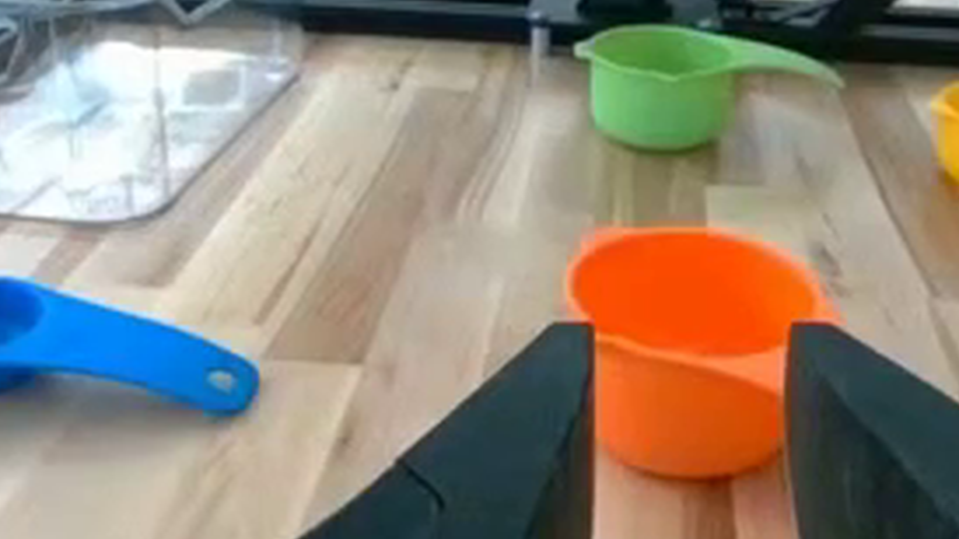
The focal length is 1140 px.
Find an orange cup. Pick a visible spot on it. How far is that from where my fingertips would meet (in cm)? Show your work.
Where the fingertips would meet: pixel (707, 379), depth ~ 11.0 cm
Orange cup: pixel (691, 295), depth ~ 40.8 cm
Ahead = object depth - fingertip depth = 40.8 - 11.0 = 29.8 cm
Right of the fingertips ~ 2.2 cm
Down from the fingertips ~ 2.2 cm
Total distance = sqrt(ahead**2 + right**2 + down**2) = sqrt(29.8**2 + 2.2**2 + 2.2**2) = 30.0 cm
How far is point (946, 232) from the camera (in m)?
0.541
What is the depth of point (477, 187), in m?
0.561
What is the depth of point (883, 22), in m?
0.776
